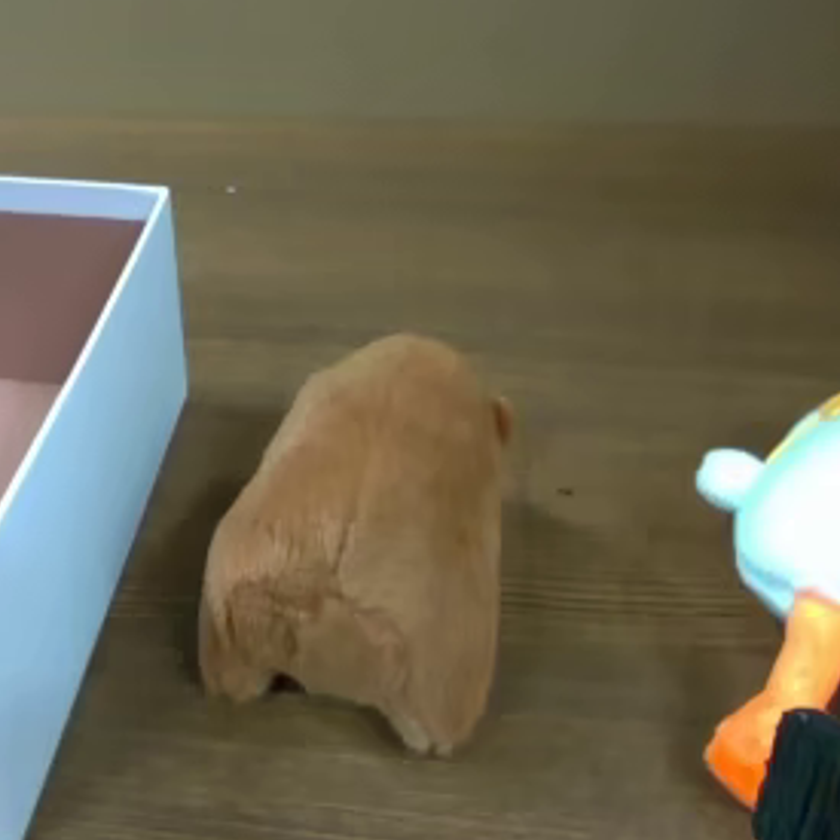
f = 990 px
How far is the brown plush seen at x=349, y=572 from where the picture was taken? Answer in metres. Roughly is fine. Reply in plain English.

Measured from the camera, the brown plush seen at x=349, y=572 is 0.24 m away.

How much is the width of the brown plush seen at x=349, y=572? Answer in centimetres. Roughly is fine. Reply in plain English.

The brown plush seen at x=349, y=572 measures 7 cm across.

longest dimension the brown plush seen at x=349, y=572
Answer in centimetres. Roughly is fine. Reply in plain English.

The real-world length of the brown plush seen at x=349, y=572 comes to approximately 11 cm.

